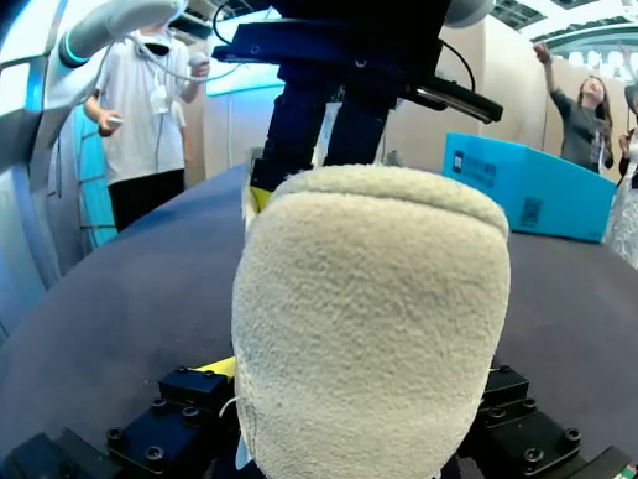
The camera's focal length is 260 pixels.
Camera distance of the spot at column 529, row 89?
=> 119.4 cm
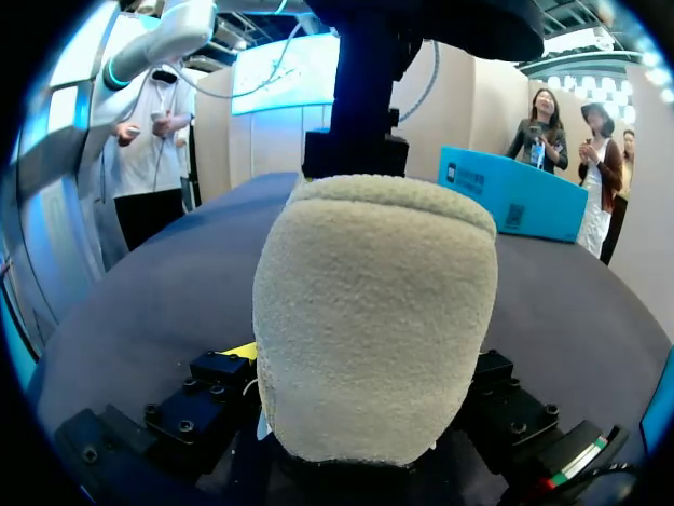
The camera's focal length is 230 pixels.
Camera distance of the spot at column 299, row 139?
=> 170.1 cm
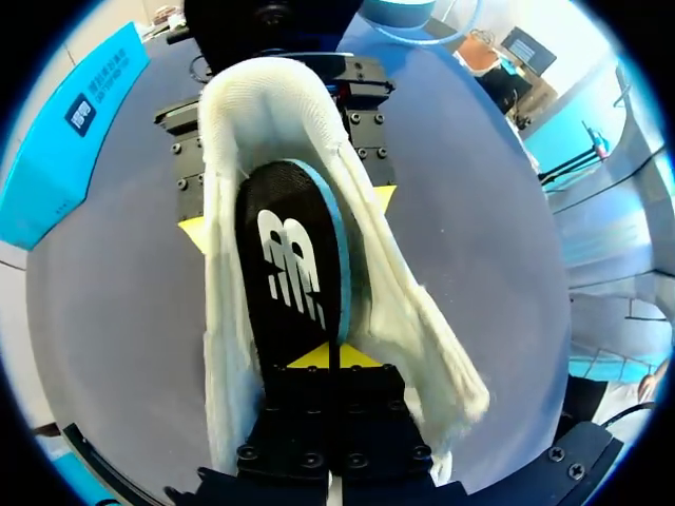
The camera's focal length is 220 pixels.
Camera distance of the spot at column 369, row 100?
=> 9.6 cm
